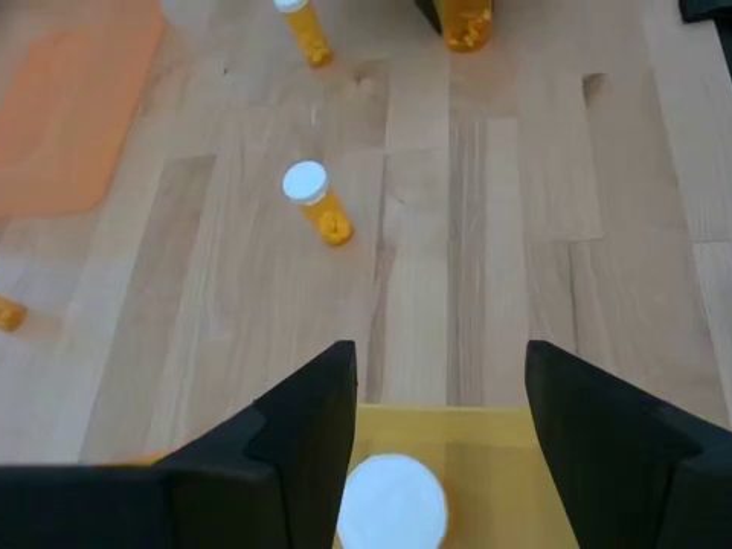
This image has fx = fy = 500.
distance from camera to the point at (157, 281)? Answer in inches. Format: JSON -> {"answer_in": 14.3}
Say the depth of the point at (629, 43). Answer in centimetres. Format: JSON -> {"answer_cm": 33.7}
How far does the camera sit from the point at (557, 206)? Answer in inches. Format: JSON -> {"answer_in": 11.9}
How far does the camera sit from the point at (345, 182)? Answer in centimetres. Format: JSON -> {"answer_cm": 35.5}
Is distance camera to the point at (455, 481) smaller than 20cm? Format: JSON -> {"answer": false}
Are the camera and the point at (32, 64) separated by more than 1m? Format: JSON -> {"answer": false}
